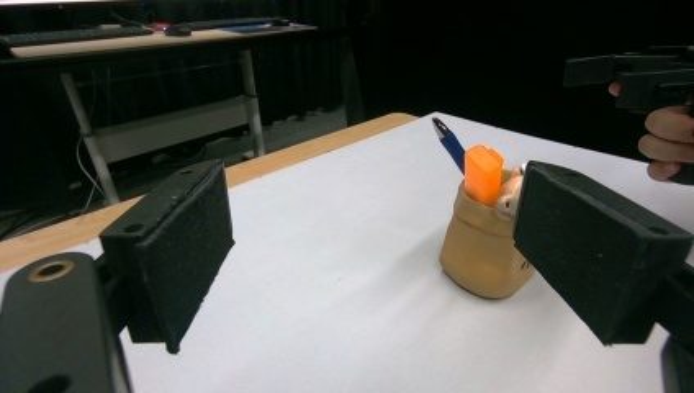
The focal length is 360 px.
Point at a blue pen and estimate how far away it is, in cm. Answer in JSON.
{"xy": [447, 136], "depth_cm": 27.4}
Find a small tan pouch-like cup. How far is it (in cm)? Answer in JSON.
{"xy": [485, 266], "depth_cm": 26.7}
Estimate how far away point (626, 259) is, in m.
0.07
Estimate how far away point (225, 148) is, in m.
2.21
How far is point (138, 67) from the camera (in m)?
1.76
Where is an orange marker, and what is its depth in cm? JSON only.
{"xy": [483, 159], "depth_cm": 23.5}
